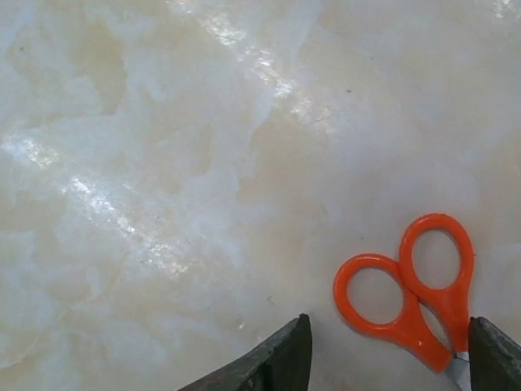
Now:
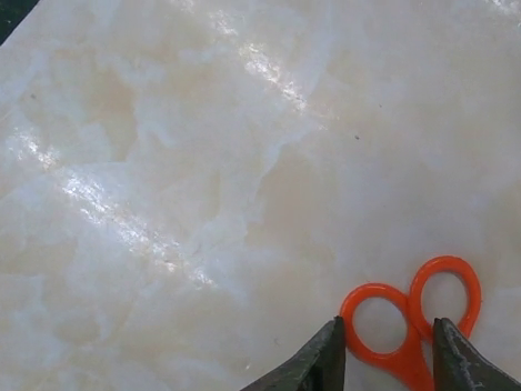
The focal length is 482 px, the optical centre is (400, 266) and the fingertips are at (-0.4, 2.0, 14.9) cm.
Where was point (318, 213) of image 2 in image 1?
[311, 167]
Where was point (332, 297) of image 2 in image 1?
[326, 253]
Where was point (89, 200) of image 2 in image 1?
[79, 154]
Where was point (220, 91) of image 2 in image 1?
[210, 42]
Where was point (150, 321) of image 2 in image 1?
[142, 278]
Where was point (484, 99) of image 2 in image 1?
[476, 51]
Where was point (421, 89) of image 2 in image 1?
[412, 41]
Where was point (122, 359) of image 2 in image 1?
[115, 318]
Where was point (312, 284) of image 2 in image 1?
[306, 240]
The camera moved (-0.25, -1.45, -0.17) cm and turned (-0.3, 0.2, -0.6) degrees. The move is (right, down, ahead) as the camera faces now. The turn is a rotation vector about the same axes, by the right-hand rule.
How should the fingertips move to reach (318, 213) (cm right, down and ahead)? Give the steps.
In image 1: (311, 167)
Lens distortion: small
Corrected for the turn = (311, 167) rotated by (0.3, -0.2, 0.6) degrees = (310, 163)
Disparity in y = 163 − 213 = -50 px
Pixels from centre = 163 − 266 = -103 px
Depth = (focal length × move down − pixels from centre × move ahead) ÷ disparity = (482 × (-1.45) − (-103) × (-0.17)) ÷ (-50) = (-698.9 − 17.51) ÷ (-50) = -716.41 ÷ (-50) = 14.3 cm
Right of the camera = (x − centre x) × depth ÷ focal length = (318 − 400) × 14.3 ÷ 482 = -2.4 cm
Down from the camera = (y − centre y) × depth ÷ focal length = (213 − 266) × 14.3 ÷ 482 = -1.6 cm
Offset = (right, down, depth) − fingertips = (-2.4, -1.6, 14.3) − (-0.4, 2.0, 14.9) = (-2.0, -3.6, -0.6) cm
Would the fingertips close on that exact spot? no
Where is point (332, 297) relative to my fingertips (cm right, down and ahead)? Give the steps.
In image 1: (326, 253)
Lens distortion: small
Corrected for the turn = (326, 253) rotated by (0.3, -0.2, 0.6) degrees = (324, 250)
Disparity in y = 250 − 297 = -47 px
Pixels from centre = 250 − 266 = -16 px
Depth = (focal length × move down − pixels from centre × move ahead) ÷ disparity = (482 × (-1.45) − (-16) × (-0.17)) ÷ (-47) = (-698.9 − 2.72) ÷ (-47) = -701.62 ÷ (-47) = 14.9 cm
Right of the camera = (x − centre x) × depth ÷ focal length = (332 − 400) × 14.9 ÷ 482 = -2.1 cm
Down from the camera = (y − centre y) × depth ÷ focal length = (297 − 266) × 14.9 ÷ 482 = 1.0 cm
Offset = (right, down, depth) − fingertips = (-2.1, 1.0, 14.9) − (-0.4, 2.0, 14.9) = (-1.7, -1.0, 0.0) cm
Would the fingertips close on that exact spot? maybe
